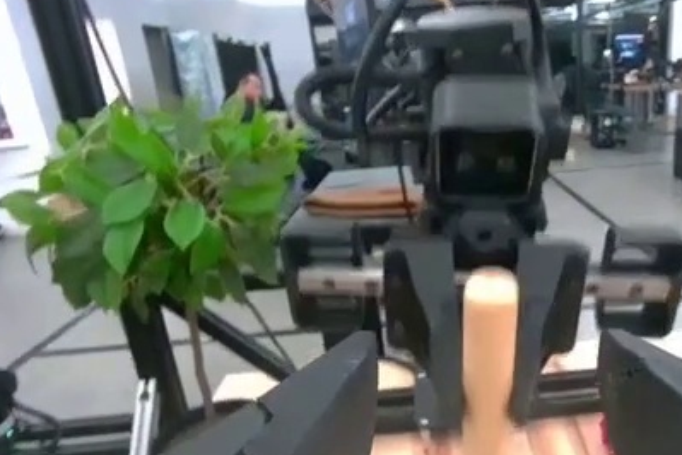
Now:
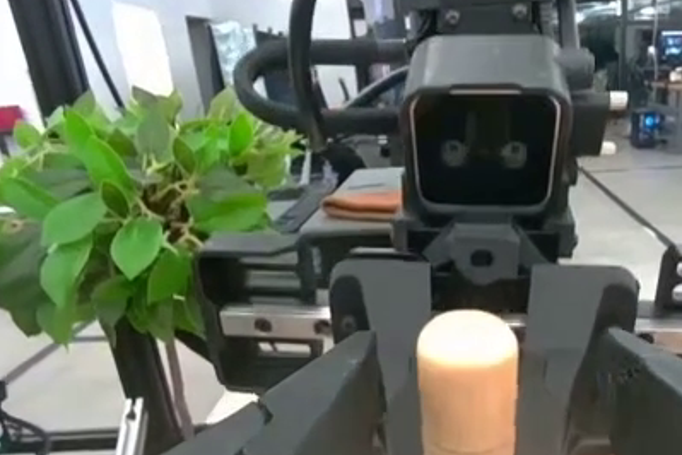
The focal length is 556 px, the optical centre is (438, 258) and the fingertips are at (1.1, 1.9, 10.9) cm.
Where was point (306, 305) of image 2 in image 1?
[357, 269]
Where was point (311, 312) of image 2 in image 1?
[362, 274]
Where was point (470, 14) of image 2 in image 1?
[471, 53]
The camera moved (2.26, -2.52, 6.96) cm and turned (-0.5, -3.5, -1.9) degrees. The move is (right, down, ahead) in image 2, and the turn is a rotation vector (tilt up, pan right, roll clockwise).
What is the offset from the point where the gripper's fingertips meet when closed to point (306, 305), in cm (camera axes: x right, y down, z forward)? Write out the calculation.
In image 1: (357, 269)
Lens distortion: small
Without the rotation = (357, 269) rotated by (0.5, 3.5, 1.9) degrees = (391, 262)
Parallax in x = 391 − 306 = 85 px
Pixels from centre = 391 − 438 = -47 px
Depth = (focal length × move right − pixels from centre × move ahead) ÷ parallax = (556 × 2.26 − (-47) × 6.96) ÷ 85 = (1256.56 − (-327.12)) ÷ 85 = 1583.68 ÷ 85 = 18.6 cm
Right of the camera = (x − centre x) × depth ÷ focal length = (306 − 438) × 18.6 ÷ 556 = -4.4 cm
Down from the camera = (y − centre y) × depth ÷ focal length = (305 − 258) × 18.6 ÷ 556 = 1.6 cm
From the fingertips = (right, down, depth) − fingertips = (-4.4, 1.6, 18.6) − (1.1, 1.9, 10.9) = (-5.5, -0.3, 7.7) cm
Between the fingers? no
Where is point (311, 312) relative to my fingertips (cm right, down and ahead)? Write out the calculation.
In image 1: (362, 274)
Lens distortion: small
Without the rotation = (362, 274) rotated by (0.5, 3.5, 1.9) degrees = (396, 267)
Parallax in x = 396 − 311 = 85 px
Pixels from centre = 396 − 438 = -42 px
Depth = (focal length × move right − pixels from centre × move ahead) ÷ parallax = (556 × 2.26 − (-42) × 6.96) ÷ 85 = (1256.56 − (-292.32)) ÷ 85 = 1548.88 ÷ 85 = 18.2 cm
Right of the camera = (x − centre x) × depth ÷ focal length = (311 − 438) × 18.2 ÷ 556 = -4.2 cm
Down from the camera = (y − centre y) × depth ÷ focal length = (312 − 258) × 18.2 ÷ 556 = 1.8 cm
From the fingertips = (right, down, depth) − fingertips = (-4.2, 1.8, 18.2) − (1.1, 1.9, 10.9) = (-5.3, -0.1, 7.3) cm
Between the fingers? no
